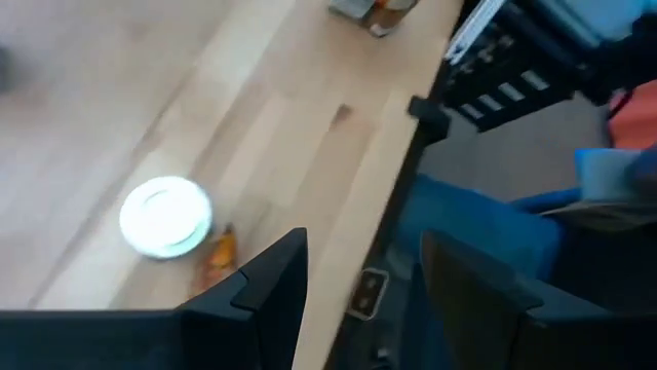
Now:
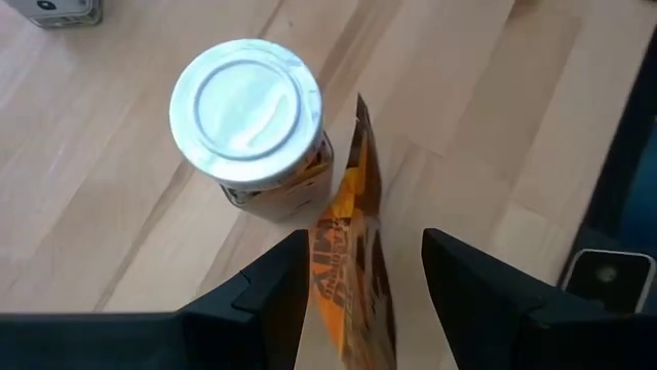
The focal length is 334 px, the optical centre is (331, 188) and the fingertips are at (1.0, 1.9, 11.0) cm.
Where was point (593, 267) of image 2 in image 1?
[366, 281]
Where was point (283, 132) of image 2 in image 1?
[190, 231]
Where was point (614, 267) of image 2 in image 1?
[375, 279]
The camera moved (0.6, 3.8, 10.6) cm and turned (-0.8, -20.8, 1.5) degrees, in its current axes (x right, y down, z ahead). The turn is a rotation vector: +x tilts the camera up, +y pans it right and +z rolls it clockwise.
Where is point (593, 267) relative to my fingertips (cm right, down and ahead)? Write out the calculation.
In image 1: (366, 281)
Lens distortion: small
Without the rotation = (366, 281) rotated by (0.8, 20.8, -1.5) degrees = (502, 284)
Shift in x = 502 − 593 = -91 px
Pixels from centre = 502 − 331 = 171 px
Depth = (focal length × move right − pixels from centre × move ahead) ÷ shift = (334 × 0.6 − 171 × 10.6) ÷ (-91) = (200.4 − 1812.6) ÷ (-91) = -1612.2 ÷ (-91) = 17.7 cm
Right of the camera ≈ 14.1 cm
Down from the camera ≈ 4.3 cm
Offset = (right, down, depth) − fingertips = (14.1, 4.3, 17.7) − (1.0, 1.9, 11.0) = (13.1, 2.4, 6.7) cm
Between the fingers? no
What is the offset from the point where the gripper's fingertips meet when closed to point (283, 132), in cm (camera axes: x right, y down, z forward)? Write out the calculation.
In image 1: (190, 231)
Lens distortion: small
Without the rotation = (190, 231) rotated by (0.8, 20.8, -1.5) degrees = (320, 225)
Shift in y = 225 − 132 = 93 px
Pixels from centre = 225 − 188 = 37 px
Depth = (focal length × move down − pixels from centre × move ahead) ÷ shift = (334 × 3.8 − 37 × 10.6) ÷ 93 = (1269.2 − 392.2) ÷ 93 = 877 ÷ 93 = 9.4 cm
Right of the camera = (x − centre x) × depth ÷ focal length = (283 − 331) × 9.4 ÷ 334 = -1.4 cm
Down from the camera = (y − centre y) × depth ÷ focal length = (132 − 188) × 9.4 ÷ 334 = -1.6 cm
Offset = (right, down, depth) − fingertips = (-1.4, -1.6, 9.4) − (1.0, 1.9, 11.0) = (-2.4, -3.5, -1.6) cm
Between the fingers? no
